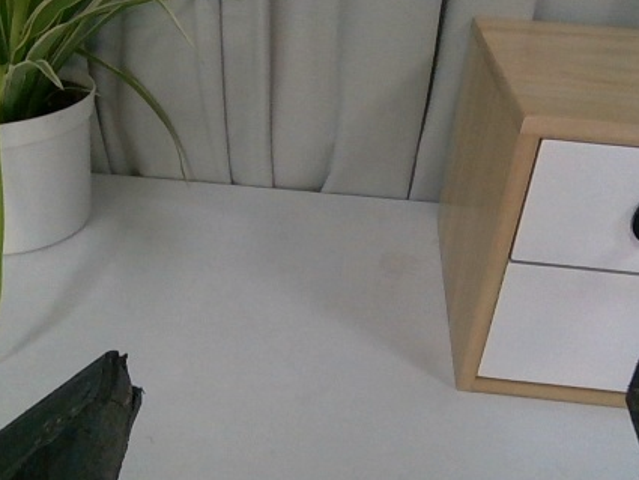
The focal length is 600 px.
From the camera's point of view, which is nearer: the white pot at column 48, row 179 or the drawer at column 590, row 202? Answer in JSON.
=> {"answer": "drawer"}
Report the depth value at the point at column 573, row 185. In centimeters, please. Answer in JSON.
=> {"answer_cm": 33.8}
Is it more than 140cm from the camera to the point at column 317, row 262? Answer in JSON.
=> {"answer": false}
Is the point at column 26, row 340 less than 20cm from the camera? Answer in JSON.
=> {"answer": false}
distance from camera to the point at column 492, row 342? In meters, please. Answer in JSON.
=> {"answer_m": 0.406}
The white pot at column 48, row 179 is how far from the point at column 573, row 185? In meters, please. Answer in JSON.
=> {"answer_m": 0.424}
